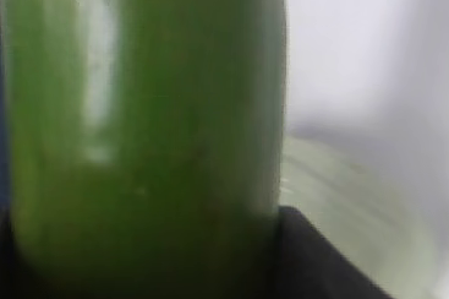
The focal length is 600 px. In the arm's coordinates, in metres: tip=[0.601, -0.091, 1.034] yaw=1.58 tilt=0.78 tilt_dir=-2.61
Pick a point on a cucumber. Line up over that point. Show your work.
Cucumber: pixel (138, 58)
Where the gripper would land: (141, 247)
Gap right in the image ≈ 0.019 m
Gap up in the image ≈ 0.024 m
Image right, in the arm's axes = (cos(yaw), sin(yaw)) = (cos(1.58), sin(1.58)) = (-0.009, 1.000)
Image up, in the arm's axes = (-sin(yaw), cos(yaw)) = (-1.000, -0.009)
Move = gap right · image right + gap up · image up = 0.019 · (-0.009, 1.000) + 0.024 · (-1.000, -0.009) = (-0.024, 0.019) m
Goal = tip + move = (0.601, -0.091) + (-0.024, 0.019) = (0.577, -0.072) m
Distance to move = √((-0.024)² + 0.019²) = 0.031 m
Lined up already (within 0.02 m)? 0.031 ≥ 0.02, so no
